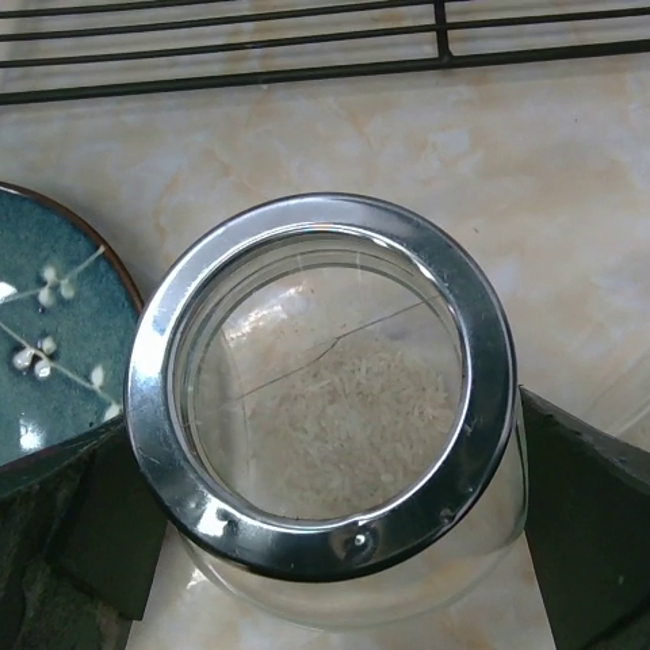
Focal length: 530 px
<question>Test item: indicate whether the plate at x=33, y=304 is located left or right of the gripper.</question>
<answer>Should be left.</answer>
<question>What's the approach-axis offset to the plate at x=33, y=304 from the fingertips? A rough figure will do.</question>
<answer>It's 6 cm.</answer>
